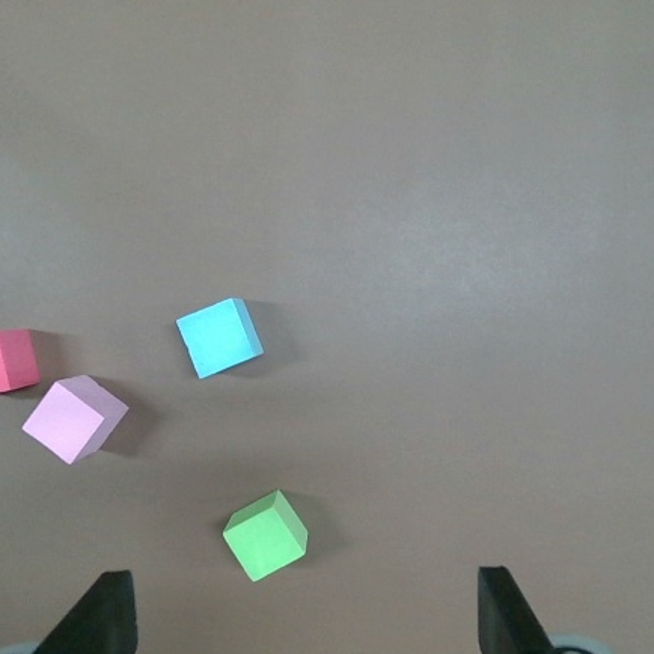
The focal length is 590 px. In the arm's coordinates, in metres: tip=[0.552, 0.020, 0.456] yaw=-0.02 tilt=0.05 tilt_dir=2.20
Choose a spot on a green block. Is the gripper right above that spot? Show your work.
Green block: at (264, 534)
Where the gripper would land: (345, 386)
Offset right in the picture ≈ -0.080 m
Offset up in the picture ≈ -0.138 m
Picture right, in the arm's axes = (cos(yaw), sin(yaw)) = (cos(-0.02), sin(-0.02)) = (1.000, -0.020)
Picture up, in the arm's axes = (-sin(yaw), cos(yaw)) = (0.020, 1.000)
Move = offset right · picture right + offset up · picture up = -0.080 · (1.000, -0.020) + (-0.138) · (0.020, 1.000) = (-0.083, -0.136) m
New position = tip + move = (0.552, 0.020) + (-0.083, -0.136) = (0.469, -0.116) m
Length of the move = √((-0.083)² + (-0.136)²) = 0.159 m
Lined up (within 0.02 m)? 0.159 ≥ 0.02, so no
